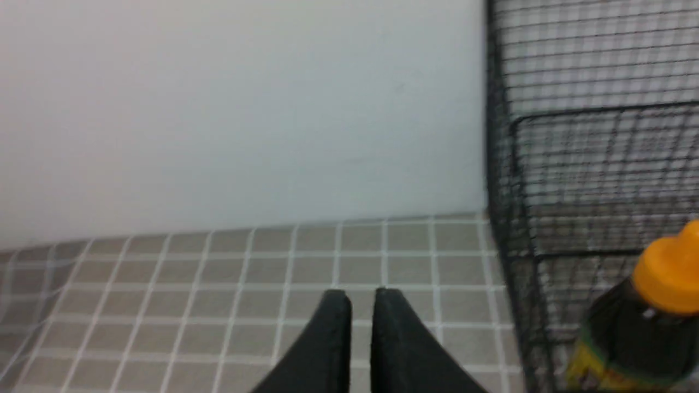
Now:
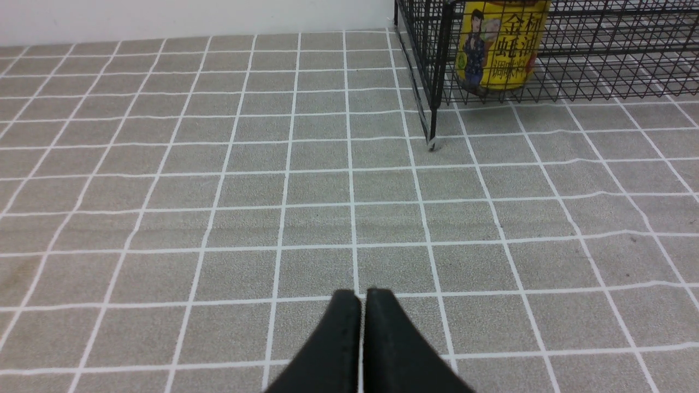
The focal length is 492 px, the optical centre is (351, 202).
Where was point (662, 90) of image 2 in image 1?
out of view
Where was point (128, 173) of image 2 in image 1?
out of view
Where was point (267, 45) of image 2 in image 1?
[352, 240]
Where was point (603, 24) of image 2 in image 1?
out of view
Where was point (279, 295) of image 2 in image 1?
out of view
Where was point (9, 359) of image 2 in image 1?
out of view
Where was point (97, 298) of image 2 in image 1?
out of view
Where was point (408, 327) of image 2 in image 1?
on the gripper
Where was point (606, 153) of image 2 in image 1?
out of view
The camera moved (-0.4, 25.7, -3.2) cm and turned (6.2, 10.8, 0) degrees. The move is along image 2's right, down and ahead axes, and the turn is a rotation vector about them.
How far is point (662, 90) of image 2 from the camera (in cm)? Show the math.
Match in image 1: out of view, so can't triangulate
Depth: about 44.2 cm
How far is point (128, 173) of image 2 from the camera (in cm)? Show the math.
Match in image 1: out of view, so can't triangulate
Depth: about 36.0 cm
